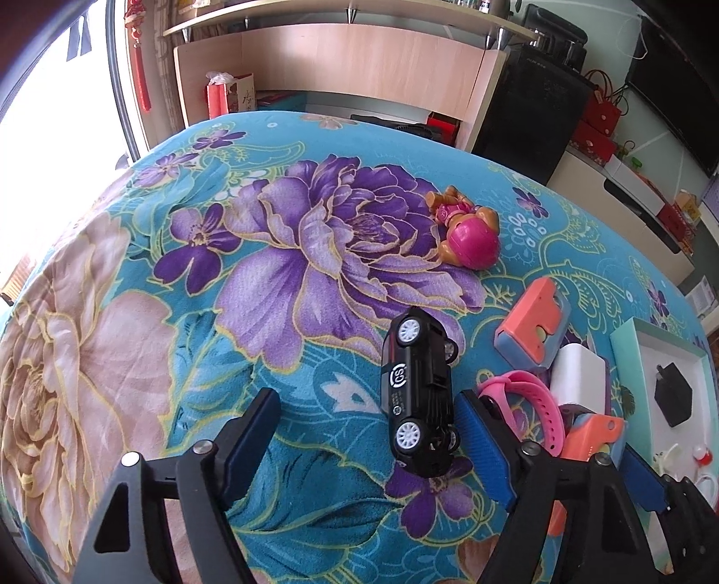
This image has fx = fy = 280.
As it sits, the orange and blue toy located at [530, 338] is 18 millimetres tall.
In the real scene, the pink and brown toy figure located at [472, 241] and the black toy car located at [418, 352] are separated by 90 millimetres, point to point.
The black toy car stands 32 millimetres high.
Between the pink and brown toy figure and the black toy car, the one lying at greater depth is the pink and brown toy figure.
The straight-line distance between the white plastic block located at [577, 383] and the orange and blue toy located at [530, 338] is 43 millimetres.
